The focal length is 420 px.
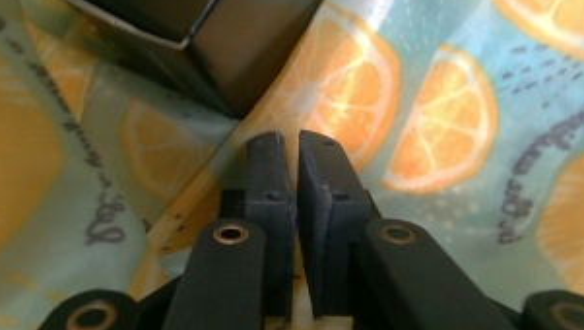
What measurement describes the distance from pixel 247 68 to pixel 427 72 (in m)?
0.049

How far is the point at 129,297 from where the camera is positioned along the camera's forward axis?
60 mm

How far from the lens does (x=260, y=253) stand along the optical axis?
68 millimetres

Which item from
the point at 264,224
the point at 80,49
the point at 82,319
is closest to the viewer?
the point at 82,319

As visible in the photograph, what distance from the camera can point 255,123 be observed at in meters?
0.113

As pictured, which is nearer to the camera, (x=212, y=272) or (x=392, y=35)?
(x=212, y=272)

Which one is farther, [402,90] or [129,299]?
[402,90]

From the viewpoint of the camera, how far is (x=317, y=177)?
86mm

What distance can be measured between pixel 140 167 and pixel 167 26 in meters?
0.044

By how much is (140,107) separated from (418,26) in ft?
0.259

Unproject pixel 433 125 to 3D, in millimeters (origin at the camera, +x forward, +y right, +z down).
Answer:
(115, 37, -11)

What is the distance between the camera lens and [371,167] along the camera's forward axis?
0.115 metres

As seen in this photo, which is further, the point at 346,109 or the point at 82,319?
the point at 346,109

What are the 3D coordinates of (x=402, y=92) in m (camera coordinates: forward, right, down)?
(0.116, 0.029, -0.020)

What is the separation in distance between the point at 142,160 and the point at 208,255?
53 millimetres

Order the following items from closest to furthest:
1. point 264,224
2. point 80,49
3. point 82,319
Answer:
1. point 82,319
2. point 264,224
3. point 80,49

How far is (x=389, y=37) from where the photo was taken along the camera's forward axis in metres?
0.117

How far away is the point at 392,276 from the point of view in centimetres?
6.4

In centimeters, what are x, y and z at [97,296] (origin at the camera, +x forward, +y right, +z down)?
(6.0, -2.9, 1.9)

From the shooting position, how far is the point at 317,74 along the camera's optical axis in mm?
115

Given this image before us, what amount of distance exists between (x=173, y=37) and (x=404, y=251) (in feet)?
0.190

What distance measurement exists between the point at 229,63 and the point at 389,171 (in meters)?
0.051

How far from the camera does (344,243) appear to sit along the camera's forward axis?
8.1 centimetres
